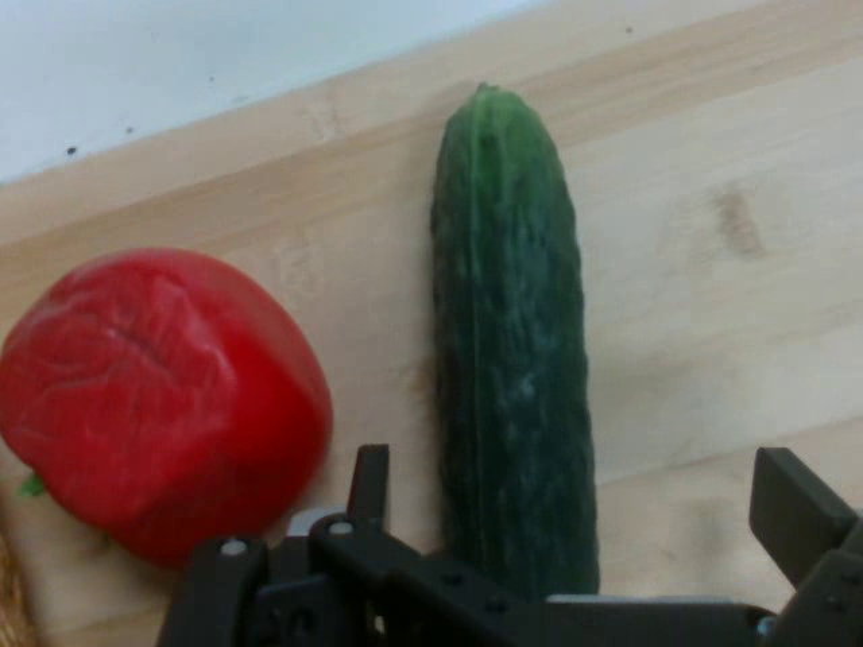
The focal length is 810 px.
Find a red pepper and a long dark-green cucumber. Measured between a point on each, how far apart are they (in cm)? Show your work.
Red pepper: pixel (161, 399), depth ≈ 18.2 cm
Long dark-green cucumber: pixel (517, 390), depth ≈ 19.3 cm
Gap in the image plane ≈ 8.0 cm
Depth gap = 19.3 - 18.2 = 1.1 cm
Distance = √(gap in the image plane² + depth gap²) = √(8.0² + 1.1²) = 8.1 cm
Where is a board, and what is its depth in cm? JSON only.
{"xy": [701, 270], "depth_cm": 23.3}
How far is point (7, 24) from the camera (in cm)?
27.7
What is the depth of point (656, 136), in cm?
24.0
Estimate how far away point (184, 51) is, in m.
0.269
